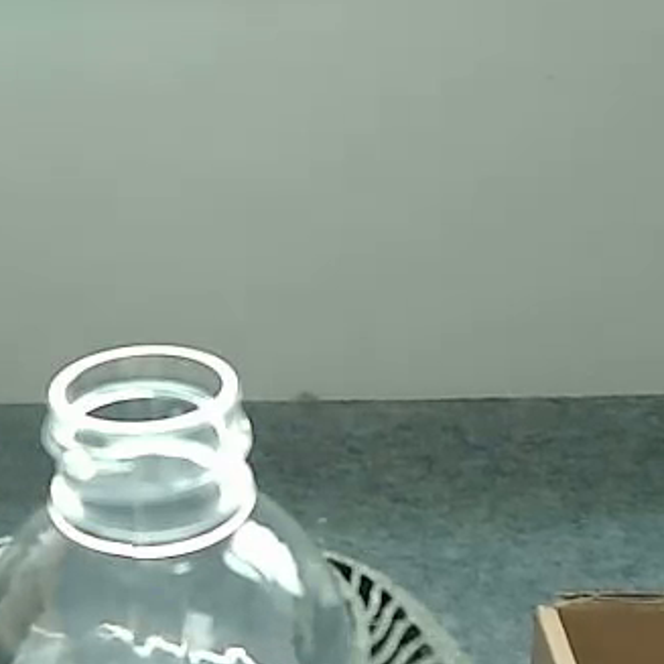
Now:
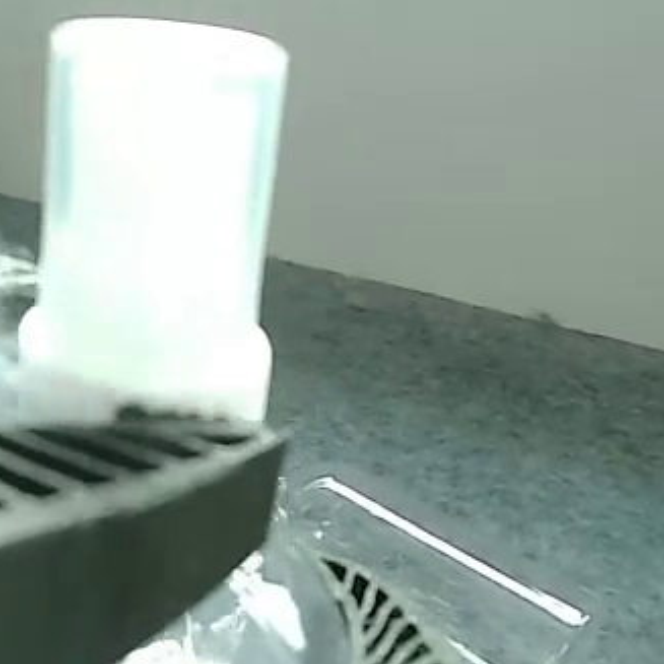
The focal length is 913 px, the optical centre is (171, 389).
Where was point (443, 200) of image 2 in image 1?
[189, 316]
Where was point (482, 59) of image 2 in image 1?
[181, 191]
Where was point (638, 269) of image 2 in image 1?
[368, 336]
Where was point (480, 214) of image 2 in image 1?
[223, 321]
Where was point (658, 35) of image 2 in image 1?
[317, 141]
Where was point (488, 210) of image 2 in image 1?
[229, 315]
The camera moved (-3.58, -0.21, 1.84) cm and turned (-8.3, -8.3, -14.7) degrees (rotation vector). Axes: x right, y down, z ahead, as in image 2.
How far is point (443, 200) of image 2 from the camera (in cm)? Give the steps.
In image 1: (189, 316)
Lens distortion: small
With the camera's turn undone = (189, 316) rotated by (8.3, 8.3, 14.7) degrees = (359, 204)
Parallax in x = 359 - 443 = -84 px
Pixels from centre = 359 - 171 = 188 px
Depth = (focal length · move right - pixels from centre · move ahead) / parallax = (913 · (-3.58) - 188 · 1.84) / (-84) = (-3268.54 - 345.92) / (-84) = -3614.46 / (-84) = 43.0 cm
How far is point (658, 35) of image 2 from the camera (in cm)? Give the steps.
In image 1: (317, 141)
Lens distortion: small
With the camera's turn undone = (317, 141) rotated by (8.3, 8.3, 14.7) degrees = (549, 48)
Parallax in x = 549 - 658 = -109 px
Pixels from centre = 549 - 171 = 378 px
Depth = (focal length · move right - pixels from centre · move ahead) / parallax = (913 · (-3.58) - 378 · 1.84) / (-109) = (-3268.54 - 695.52) / (-109) = -3964.06 / (-109) = 36.4 cm
